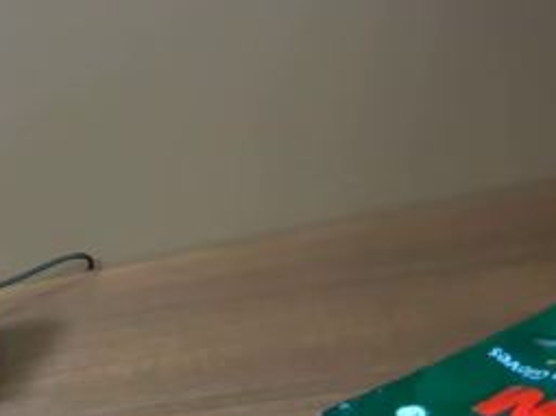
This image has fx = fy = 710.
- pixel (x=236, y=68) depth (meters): 0.583
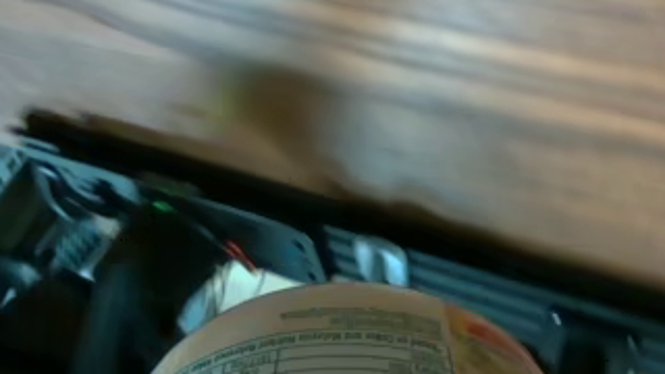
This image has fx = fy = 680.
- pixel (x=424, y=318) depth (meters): 0.088
